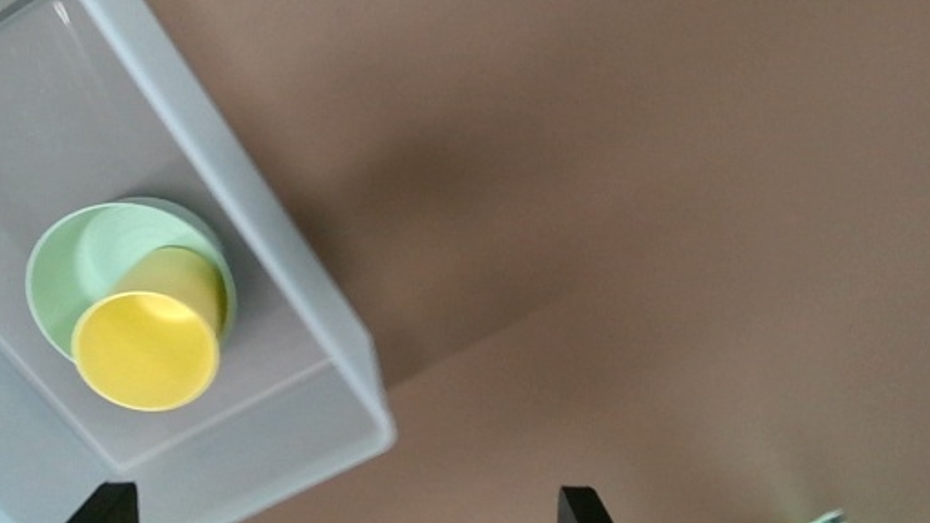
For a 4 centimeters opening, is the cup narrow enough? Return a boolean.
False

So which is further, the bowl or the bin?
bowl

